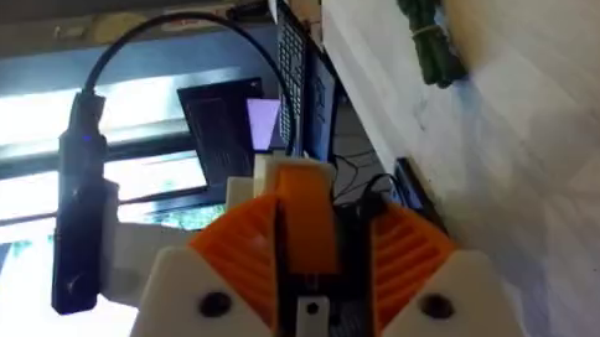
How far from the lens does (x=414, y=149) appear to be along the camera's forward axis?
0.467 m

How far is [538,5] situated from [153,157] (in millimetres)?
3624

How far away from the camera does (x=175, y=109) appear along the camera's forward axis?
3.384 metres

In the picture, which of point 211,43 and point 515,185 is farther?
point 211,43

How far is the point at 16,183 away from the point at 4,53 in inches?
42.56

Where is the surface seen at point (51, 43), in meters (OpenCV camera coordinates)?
(-1.536, -0.771, 2.883)

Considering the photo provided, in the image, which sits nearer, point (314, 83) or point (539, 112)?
point (539, 112)

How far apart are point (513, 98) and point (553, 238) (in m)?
0.088

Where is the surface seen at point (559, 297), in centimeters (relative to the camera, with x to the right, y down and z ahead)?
(15.4, 7.7, 26.3)

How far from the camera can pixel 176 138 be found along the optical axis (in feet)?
11.804

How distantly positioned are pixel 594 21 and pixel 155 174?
358.0cm

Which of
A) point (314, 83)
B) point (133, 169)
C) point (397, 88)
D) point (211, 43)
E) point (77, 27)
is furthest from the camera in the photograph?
point (133, 169)

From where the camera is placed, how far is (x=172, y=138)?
11.791 ft

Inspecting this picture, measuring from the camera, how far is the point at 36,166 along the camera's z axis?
346.8 centimetres

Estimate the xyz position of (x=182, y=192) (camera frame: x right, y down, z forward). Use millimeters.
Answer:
(-884, 184, 3460)

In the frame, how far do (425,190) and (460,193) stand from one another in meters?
0.079

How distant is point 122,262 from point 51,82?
310.0 centimetres

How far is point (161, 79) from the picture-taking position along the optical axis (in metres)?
3.160

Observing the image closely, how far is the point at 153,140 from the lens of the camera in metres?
3.576

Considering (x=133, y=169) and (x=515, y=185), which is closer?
(x=515, y=185)

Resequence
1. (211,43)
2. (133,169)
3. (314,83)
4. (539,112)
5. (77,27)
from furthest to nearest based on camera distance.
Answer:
1. (133,169)
2. (77,27)
3. (211,43)
4. (314,83)
5. (539,112)

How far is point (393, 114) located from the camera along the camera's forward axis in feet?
1.684

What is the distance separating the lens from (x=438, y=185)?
0.418m
